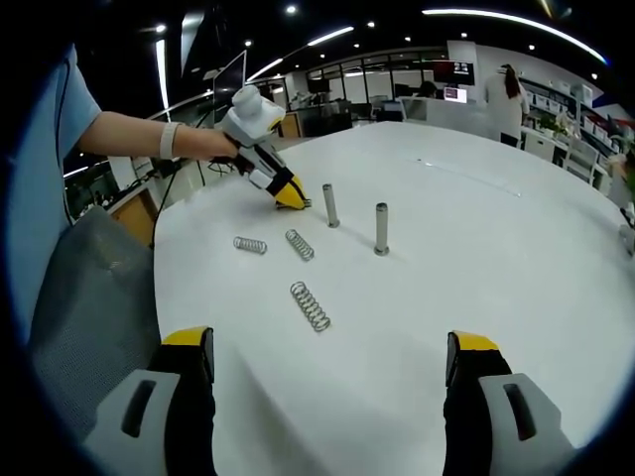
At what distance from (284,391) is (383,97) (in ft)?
19.487

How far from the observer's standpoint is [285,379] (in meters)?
0.135

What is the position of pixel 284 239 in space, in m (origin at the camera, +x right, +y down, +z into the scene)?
(-0.055, -0.005, 0.275)

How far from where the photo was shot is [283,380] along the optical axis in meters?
0.134

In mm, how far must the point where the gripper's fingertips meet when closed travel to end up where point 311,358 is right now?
39

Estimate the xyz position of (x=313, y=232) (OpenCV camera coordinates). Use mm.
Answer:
(-17, -14, 277)

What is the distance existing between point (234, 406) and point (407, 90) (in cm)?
567.3

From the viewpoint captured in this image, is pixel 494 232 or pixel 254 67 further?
pixel 254 67

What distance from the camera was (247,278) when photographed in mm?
229

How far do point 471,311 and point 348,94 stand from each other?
6.217 metres

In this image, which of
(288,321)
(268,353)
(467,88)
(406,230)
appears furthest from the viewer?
(467,88)

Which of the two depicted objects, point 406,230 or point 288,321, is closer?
point 288,321

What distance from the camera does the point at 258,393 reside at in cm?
12.6

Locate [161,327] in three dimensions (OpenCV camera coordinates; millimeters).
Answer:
(-198, 102, 181)

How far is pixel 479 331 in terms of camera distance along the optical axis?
0.131m

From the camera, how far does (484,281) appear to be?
0.168 metres

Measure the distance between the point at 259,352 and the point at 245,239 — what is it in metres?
0.162

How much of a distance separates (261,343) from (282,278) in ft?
0.254

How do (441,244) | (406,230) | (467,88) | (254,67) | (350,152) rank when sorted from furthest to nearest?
(254,67), (467,88), (350,152), (406,230), (441,244)

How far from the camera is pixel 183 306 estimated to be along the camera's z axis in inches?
8.01

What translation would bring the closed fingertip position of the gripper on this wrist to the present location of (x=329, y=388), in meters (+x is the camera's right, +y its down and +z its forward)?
(-0.001, 0.043, 0.001)

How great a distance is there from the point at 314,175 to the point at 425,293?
354mm

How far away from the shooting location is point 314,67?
14.885 ft

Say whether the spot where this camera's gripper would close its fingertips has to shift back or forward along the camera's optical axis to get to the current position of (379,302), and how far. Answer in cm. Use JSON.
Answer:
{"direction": "forward", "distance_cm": 5.3}

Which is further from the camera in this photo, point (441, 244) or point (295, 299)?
point (441, 244)

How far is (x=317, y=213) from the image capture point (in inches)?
12.29

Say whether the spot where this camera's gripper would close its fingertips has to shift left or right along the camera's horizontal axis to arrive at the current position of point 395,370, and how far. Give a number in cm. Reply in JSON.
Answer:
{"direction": "right", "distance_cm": 4.7}
